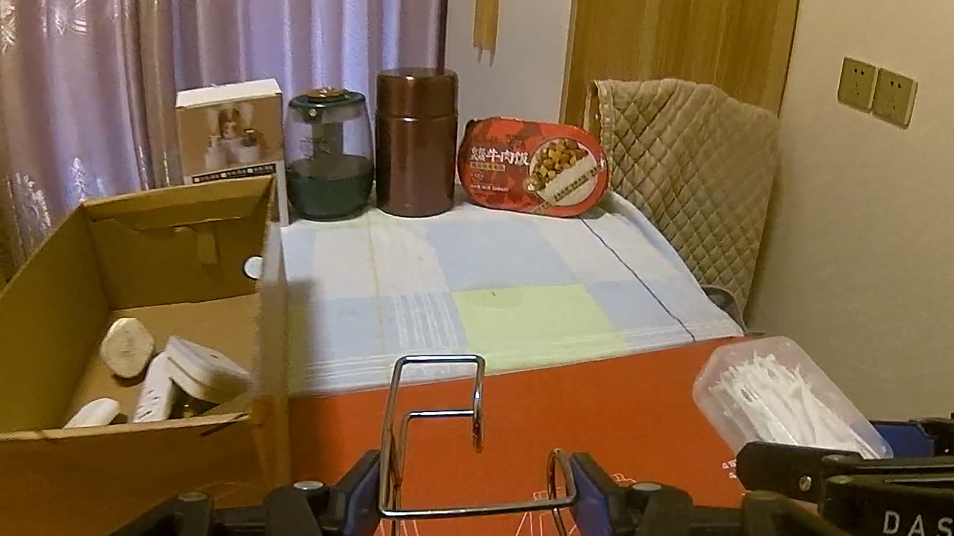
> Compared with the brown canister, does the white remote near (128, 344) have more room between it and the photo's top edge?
yes
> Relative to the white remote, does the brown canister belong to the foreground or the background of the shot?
the background
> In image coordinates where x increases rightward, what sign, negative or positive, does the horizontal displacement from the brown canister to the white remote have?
negative
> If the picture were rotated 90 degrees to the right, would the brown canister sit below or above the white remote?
below
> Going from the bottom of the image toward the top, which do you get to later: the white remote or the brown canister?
the brown canister
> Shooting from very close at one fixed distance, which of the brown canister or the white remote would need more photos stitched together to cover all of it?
the brown canister
